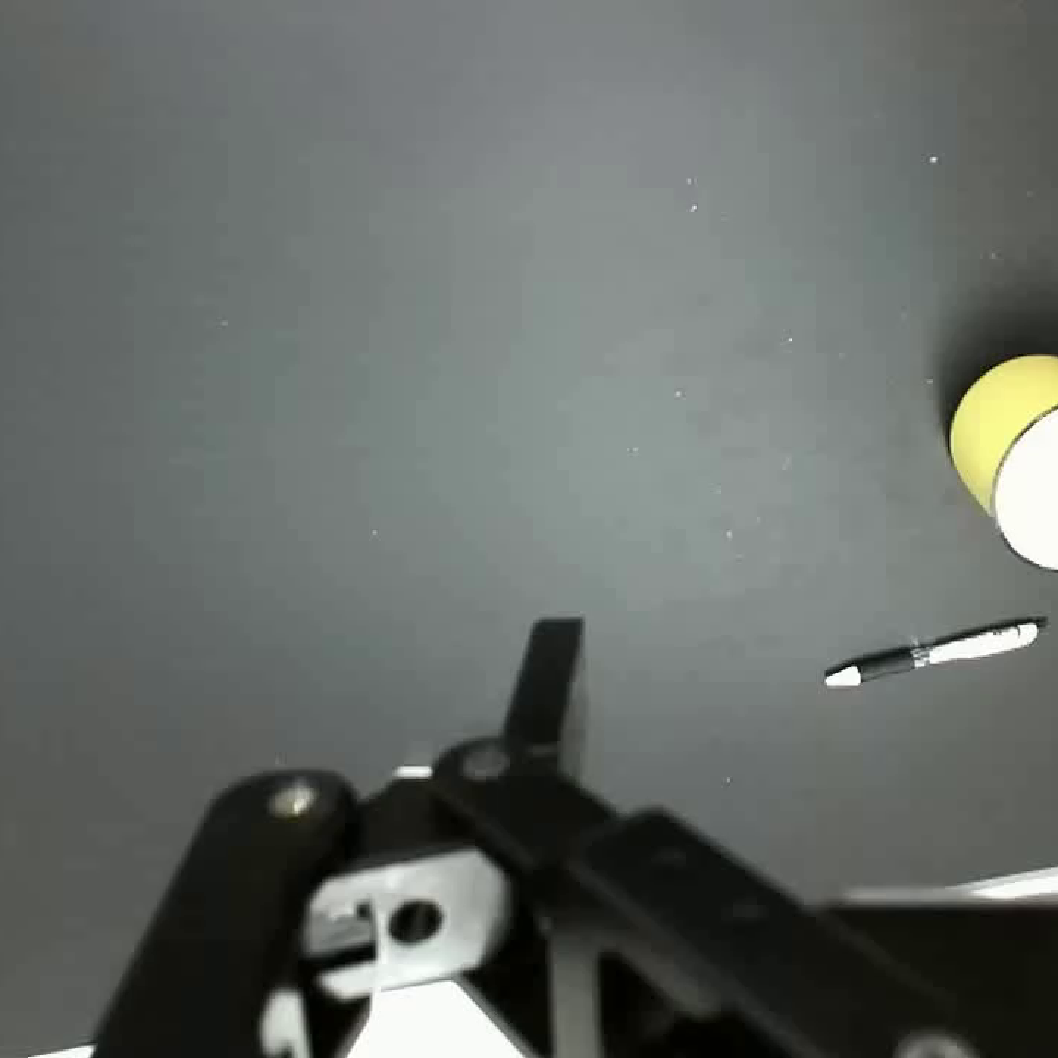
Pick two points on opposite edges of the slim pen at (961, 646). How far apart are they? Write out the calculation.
True size ≈ 14.0 cm
Endpoints: (823, 680), (1044, 627)
Size in pixels = sqrt((1044 - 823)^2 + (680 - 627)^2) = 227 px
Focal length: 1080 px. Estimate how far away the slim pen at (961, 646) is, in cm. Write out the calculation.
Distance from the camera = focal length * true size / size in pixels = 1080 * 14.0 / 227 = 66.6 cm
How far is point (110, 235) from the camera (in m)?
0.52
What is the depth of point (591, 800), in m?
0.11
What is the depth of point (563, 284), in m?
0.55
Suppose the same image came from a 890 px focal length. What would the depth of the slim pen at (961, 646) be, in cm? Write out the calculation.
Distance from the camera = focal length * true size / size in pixels = 890 * 14.0 / 227 = 54.9 cm
